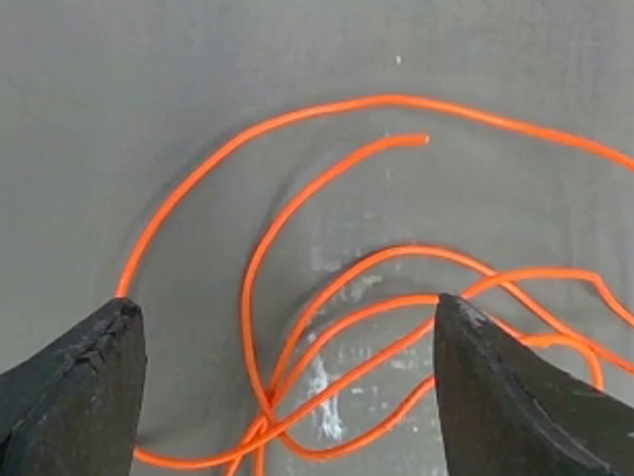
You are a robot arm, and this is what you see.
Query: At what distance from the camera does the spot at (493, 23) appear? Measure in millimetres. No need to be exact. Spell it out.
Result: two hundred two millimetres
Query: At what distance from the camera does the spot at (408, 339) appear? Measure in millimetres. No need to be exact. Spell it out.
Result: one hundred ninety-two millimetres
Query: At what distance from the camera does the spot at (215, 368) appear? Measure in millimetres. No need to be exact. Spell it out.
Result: one hundred eighty millimetres
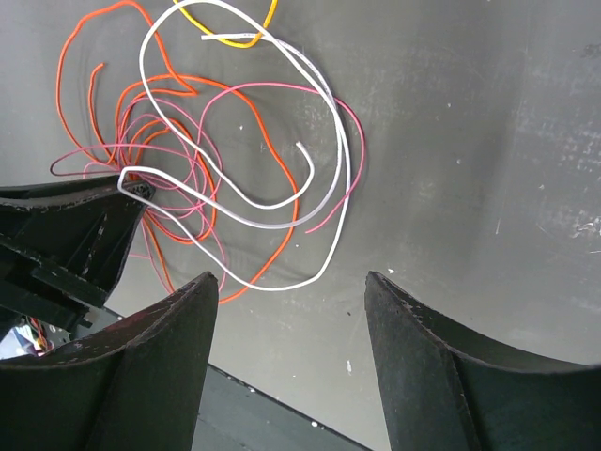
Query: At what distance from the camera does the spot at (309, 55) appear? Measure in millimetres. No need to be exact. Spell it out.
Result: one hundred seventy-two millimetres
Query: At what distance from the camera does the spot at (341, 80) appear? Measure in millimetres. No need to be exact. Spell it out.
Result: one hundred sixty-eight millimetres
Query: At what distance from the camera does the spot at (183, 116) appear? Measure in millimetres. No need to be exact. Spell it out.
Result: two hundred twenty-one millimetres
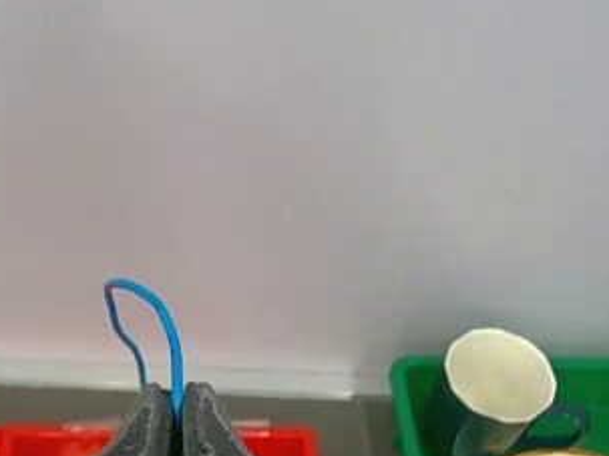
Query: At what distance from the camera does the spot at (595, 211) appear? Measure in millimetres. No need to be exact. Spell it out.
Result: six hundred twenty millimetres
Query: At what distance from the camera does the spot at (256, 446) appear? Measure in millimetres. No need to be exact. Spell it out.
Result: six hundred seven millimetres
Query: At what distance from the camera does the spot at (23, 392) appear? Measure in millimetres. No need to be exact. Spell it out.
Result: six hundred eighty-eight millimetres
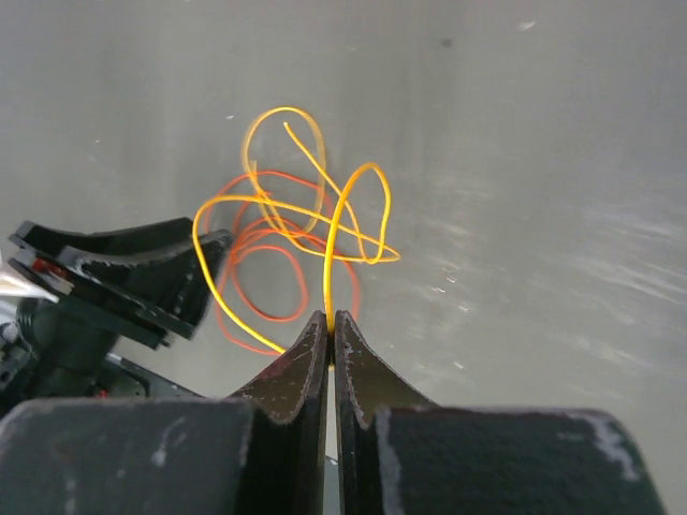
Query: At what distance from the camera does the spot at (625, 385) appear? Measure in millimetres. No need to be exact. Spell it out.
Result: two hundred eighty-one millimetres
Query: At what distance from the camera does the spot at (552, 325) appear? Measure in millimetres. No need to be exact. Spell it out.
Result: two hundred ninety-two millimetres
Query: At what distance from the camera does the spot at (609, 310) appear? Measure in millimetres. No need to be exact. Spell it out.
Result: two hundred seventy-six millimetres
